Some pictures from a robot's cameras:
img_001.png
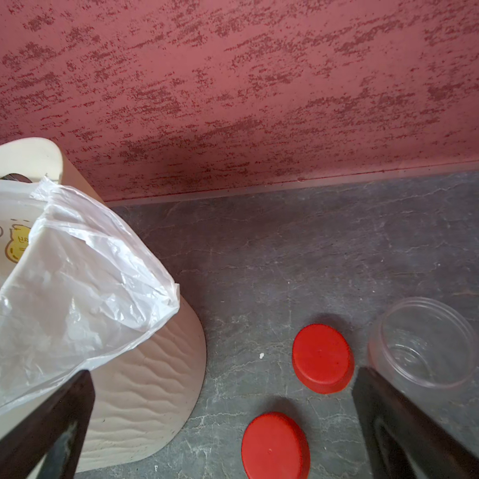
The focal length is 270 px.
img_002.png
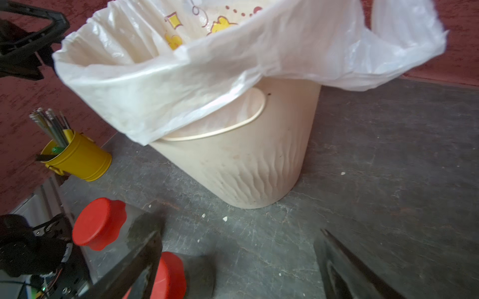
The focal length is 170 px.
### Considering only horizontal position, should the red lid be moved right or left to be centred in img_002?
Right.

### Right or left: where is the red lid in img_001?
Right.

